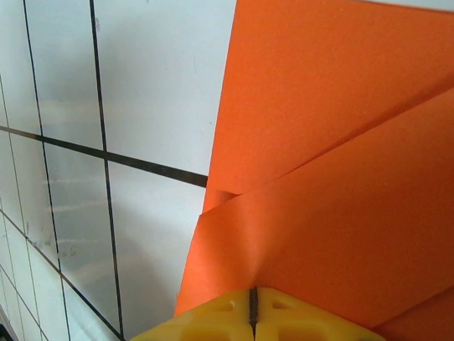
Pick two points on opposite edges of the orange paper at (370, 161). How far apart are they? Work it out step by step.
Physical size ≈ 6.3 cm
Edges: (349, 318), (391, 6)
Size in the image = √((391 − 349)² + (318 − 6)²) = 315 px
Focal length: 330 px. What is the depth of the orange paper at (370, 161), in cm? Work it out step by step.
Depth = focal length × physical size / size in the image = 330 × 6.3 / 315 = 6.6 cm
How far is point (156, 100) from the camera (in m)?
0.116
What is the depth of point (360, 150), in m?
0.065
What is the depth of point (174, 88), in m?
0.107
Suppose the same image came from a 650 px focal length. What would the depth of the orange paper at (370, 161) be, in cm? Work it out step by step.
Depth = focal length × physical size / size in the image = 650 × 6.3 / 315 = 13.0 cm
